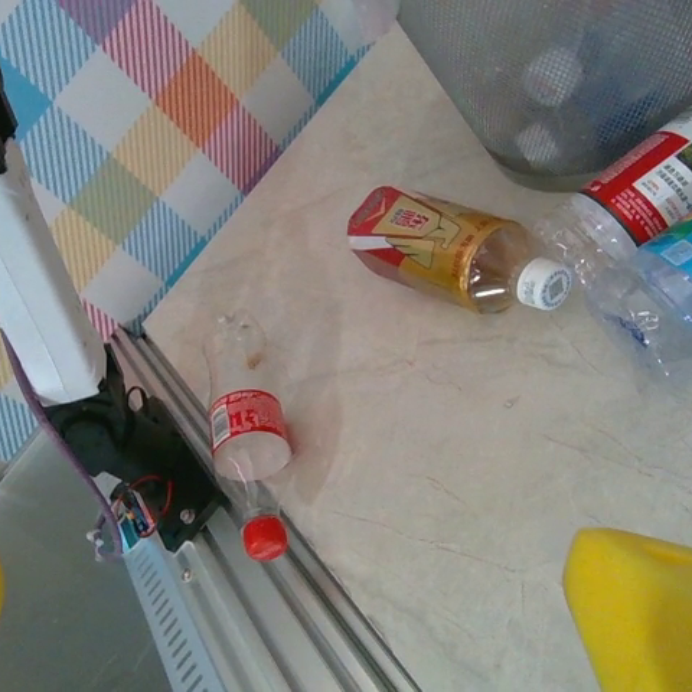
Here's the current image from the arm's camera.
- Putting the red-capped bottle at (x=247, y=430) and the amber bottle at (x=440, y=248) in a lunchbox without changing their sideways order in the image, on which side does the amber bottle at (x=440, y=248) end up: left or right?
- right
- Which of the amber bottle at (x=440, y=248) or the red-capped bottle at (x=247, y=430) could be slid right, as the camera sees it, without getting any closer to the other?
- the amber bottle
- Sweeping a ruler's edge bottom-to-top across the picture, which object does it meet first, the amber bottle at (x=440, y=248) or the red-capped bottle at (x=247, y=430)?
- the red-capped bottle
